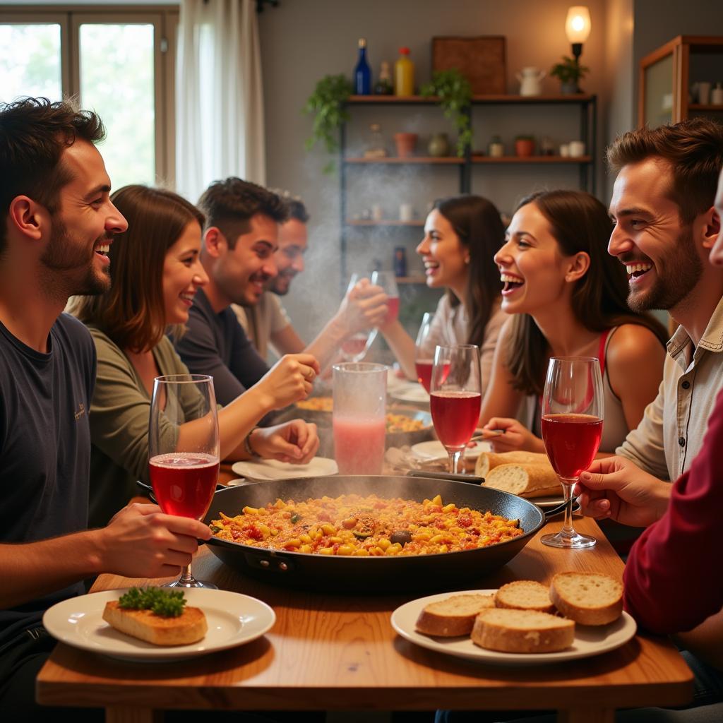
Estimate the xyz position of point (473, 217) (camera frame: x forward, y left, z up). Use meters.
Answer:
(3.78, -0.47, 0.61)

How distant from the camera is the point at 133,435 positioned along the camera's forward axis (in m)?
1.95

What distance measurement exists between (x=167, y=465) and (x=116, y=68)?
637 centimetres

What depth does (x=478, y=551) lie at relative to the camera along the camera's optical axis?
111 centimetres

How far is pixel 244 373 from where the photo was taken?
10.5ft

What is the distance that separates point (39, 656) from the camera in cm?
135

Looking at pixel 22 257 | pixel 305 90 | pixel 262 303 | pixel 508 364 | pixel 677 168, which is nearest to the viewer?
pixel 22 257

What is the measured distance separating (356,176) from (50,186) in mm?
5352

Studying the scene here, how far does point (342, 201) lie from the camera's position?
678 centimetres

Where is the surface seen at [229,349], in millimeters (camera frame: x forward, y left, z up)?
(3164, 469, 41)

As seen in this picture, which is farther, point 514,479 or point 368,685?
point 514,479

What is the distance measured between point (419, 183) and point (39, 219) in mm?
5495

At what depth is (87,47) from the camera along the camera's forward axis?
6.81 meters

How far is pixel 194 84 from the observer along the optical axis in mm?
6570

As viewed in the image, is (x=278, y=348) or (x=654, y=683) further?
(x=278, y=348)

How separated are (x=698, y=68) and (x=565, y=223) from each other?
341 centimetres

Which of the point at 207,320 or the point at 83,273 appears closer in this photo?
the point at 83,273

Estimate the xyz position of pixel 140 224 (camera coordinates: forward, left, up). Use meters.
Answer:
(2.30, 0.57, 0.35)

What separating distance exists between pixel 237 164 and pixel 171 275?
4499 mm

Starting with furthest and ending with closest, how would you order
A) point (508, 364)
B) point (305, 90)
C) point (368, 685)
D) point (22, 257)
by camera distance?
point (305, 90) > point (508, 364) > point (22, 257) > point (368, 685)

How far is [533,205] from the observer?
8.59ft

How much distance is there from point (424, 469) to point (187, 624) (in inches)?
39.5

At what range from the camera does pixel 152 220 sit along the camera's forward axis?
2.31 metres
